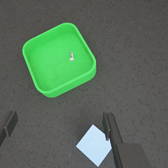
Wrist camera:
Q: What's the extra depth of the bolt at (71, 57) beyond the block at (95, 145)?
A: 3.7 inches.
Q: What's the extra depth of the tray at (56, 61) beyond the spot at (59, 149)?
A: 2.4 inches.
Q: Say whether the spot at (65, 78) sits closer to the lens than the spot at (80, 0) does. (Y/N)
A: Y.
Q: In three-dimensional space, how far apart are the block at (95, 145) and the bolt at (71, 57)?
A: 7.5 inches.
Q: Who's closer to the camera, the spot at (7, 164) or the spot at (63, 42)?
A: The spot at (7, 164).
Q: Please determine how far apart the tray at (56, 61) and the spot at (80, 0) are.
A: 7.4 inches.
